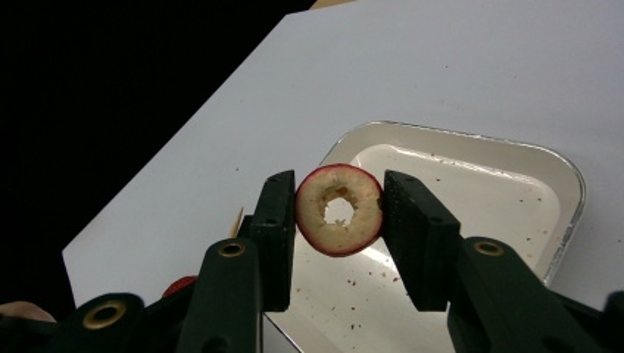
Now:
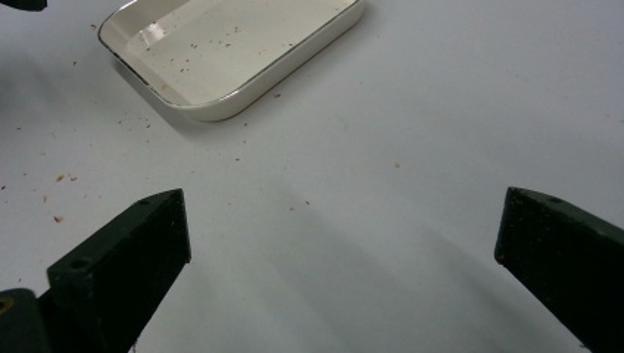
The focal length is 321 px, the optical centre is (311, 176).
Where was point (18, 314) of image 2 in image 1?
on the gripper
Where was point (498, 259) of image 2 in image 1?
on the gripper
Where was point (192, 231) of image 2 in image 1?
out of view
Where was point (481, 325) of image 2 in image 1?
out of view
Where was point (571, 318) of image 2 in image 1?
on the gripper
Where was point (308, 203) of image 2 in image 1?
out of view
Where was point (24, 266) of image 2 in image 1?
out of view
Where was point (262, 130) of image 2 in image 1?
out of view
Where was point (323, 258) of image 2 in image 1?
out of view
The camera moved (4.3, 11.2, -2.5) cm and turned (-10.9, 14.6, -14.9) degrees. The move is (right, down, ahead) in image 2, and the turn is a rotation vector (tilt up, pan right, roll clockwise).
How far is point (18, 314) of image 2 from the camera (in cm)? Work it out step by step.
Match in image 1: it moves with the camera, so can't triangulate
Depth: about 5.2 cm
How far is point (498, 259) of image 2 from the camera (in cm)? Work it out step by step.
Match in image 1: it moves with the camera, so can't triangulate
Depth: about 8.7 cm
